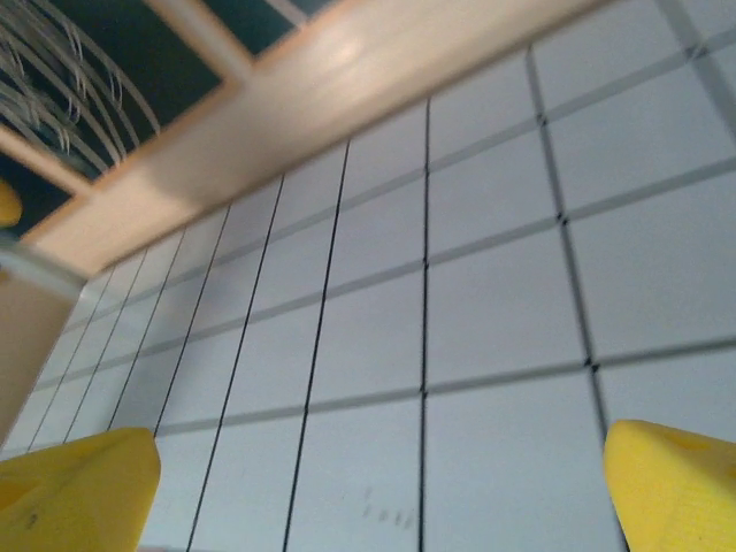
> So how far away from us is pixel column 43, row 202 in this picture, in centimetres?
70.1 cm.
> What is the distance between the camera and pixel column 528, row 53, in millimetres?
Looks like 395 mm.
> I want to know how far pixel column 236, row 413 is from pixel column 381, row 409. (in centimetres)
It comes to 15.0 cm.
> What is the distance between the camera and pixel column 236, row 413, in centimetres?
Its depth is about 38.4 cm.
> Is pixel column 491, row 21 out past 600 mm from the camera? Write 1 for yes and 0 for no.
0
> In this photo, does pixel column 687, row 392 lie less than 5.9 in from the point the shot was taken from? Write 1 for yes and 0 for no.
0
